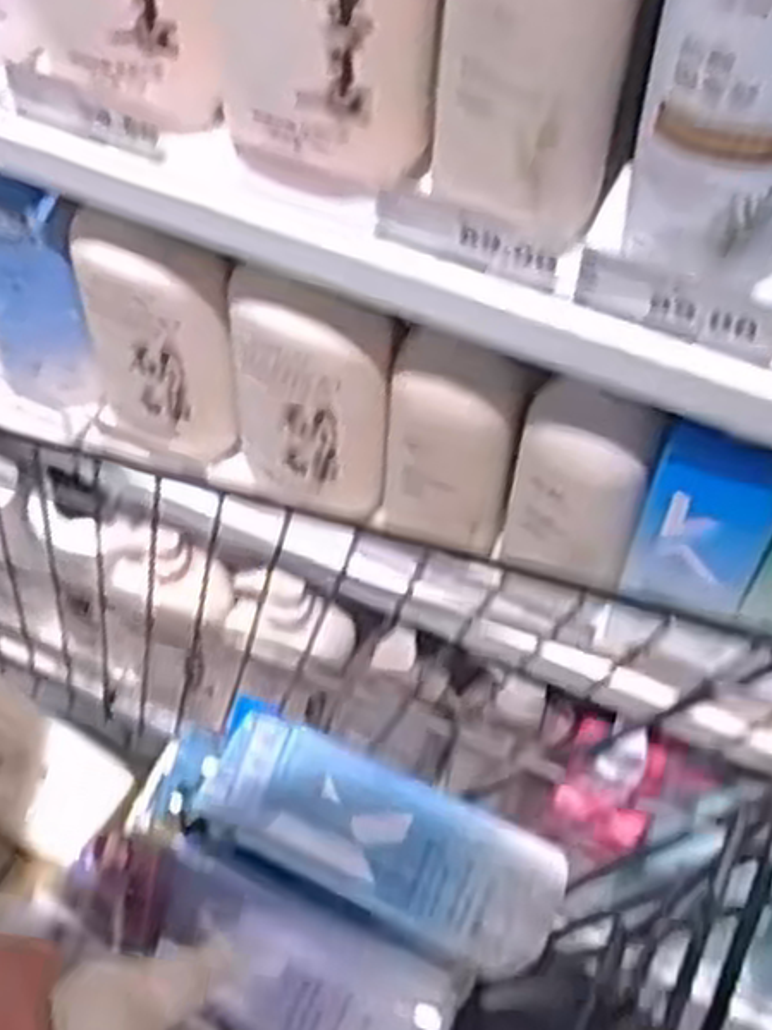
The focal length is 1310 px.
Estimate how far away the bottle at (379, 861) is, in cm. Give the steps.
Opposite edges: (213, 761), (551, 931)
True size ≈ 20.2 cm
Apparent size = √((551 - 213)² + (931 - 761)²) = 378 px
Depth = focal length · true size / apparent size = 1310 · 20.2 / 378 = 70.0 cm
